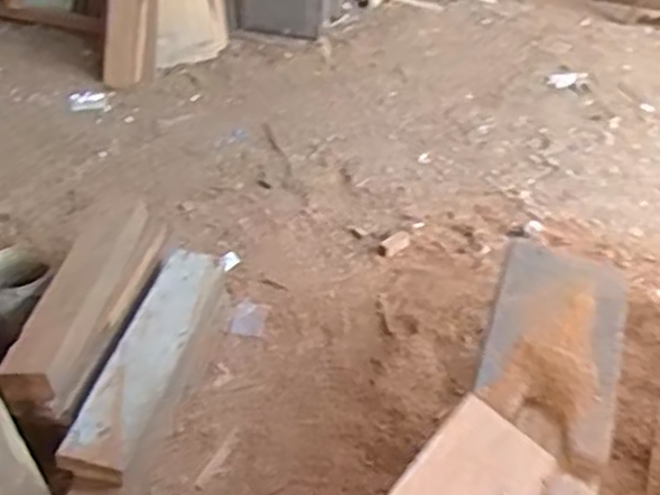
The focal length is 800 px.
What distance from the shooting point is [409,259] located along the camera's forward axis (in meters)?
2.270

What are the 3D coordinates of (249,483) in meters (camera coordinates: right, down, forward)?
(-0.170, 0.498, 1.690)

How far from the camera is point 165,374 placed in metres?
1.687

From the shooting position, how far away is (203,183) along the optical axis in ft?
8.229

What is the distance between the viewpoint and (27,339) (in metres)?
1.573

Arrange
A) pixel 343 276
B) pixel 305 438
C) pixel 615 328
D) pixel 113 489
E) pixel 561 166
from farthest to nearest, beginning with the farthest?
pixel 561 166 > pixel 343 276 > pixel 305 438 > pixel 113 489 > pixel 615 328

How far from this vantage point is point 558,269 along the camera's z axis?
122.6 centimetres

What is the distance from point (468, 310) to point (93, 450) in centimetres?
97.3

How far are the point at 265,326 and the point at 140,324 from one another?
369mm

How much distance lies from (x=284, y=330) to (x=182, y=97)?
3.859 ft

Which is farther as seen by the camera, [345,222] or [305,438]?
[345,222]

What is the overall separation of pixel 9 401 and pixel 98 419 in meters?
0.170

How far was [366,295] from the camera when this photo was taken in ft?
7.046

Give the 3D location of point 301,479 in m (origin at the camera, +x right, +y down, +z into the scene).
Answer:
(-0.059, 0.490, 1.690)

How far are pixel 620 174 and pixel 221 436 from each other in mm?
1723

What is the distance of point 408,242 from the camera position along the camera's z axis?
92.80 inches

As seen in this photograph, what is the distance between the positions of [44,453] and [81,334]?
24.9 centimetres

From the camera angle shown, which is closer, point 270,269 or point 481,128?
point 270,269

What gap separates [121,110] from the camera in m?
2.776

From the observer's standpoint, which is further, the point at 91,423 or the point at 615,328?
the point at 91,423

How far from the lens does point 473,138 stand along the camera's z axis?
2853mm

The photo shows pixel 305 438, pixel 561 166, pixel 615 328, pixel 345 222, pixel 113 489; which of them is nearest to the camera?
pixel 615 328

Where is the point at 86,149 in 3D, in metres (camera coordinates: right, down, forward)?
(-0.785, -0.316, 2.571)
